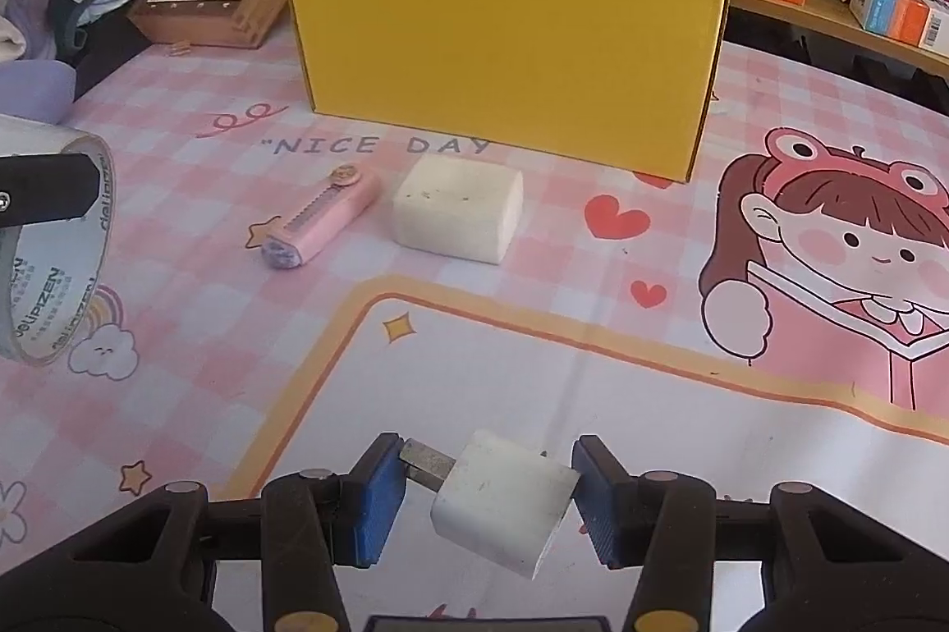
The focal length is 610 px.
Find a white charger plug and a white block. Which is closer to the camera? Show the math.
White charger plug: at (502, 509), depth ≈ 12.2 cm
White block: at (459, 207), depth ≈ 27.1 cm
Depths: 12.2 < 27.1
Closer to the camera: white charger plug
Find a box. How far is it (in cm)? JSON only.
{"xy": [506, 37], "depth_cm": 29.2}
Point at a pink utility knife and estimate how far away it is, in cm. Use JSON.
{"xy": [322, 230], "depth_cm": 28.9}
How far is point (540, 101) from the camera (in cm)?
31.7
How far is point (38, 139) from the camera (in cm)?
14.5
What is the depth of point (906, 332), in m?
0.253
